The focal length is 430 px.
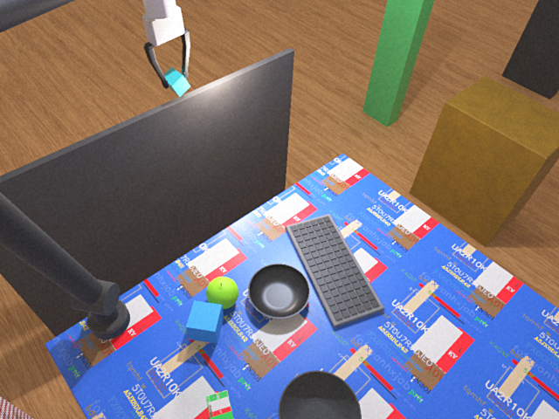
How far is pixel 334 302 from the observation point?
99.8cm

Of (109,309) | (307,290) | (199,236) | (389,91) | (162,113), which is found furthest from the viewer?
(389,91)

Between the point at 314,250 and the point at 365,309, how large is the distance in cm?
19.3

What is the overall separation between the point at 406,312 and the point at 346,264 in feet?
0.589

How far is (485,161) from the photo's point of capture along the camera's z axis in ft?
5.572

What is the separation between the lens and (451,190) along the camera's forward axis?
74.98 inches

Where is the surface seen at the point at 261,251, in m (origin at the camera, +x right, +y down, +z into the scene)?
(-0.046, 0.108, 1.102)

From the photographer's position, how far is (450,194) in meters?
1.918

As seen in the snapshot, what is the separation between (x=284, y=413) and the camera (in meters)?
0.831

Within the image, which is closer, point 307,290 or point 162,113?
point 307,290

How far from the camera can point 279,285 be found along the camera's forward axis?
40.78 inches

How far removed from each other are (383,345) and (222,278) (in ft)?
1.274

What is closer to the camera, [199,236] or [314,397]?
[314,397]

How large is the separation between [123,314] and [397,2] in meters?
1.816

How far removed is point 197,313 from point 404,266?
52.5 centimetres

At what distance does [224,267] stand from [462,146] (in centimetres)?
117.8

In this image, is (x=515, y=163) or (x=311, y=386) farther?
(x=515, y=163)

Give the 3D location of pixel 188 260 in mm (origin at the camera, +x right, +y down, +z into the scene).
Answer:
(-228, 128, 1077)

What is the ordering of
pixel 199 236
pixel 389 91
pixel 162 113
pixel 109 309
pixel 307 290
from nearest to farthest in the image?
pixel 109 309 < pixel 307 290 < pixel 162 113 < pixel 199 236 < pixel 389 91

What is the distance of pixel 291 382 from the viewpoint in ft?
2.782

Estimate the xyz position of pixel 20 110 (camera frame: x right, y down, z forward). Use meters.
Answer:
(-1.453, -0.556, 2.419)

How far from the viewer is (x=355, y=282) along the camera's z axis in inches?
40.86

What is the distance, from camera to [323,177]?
128.0 cm
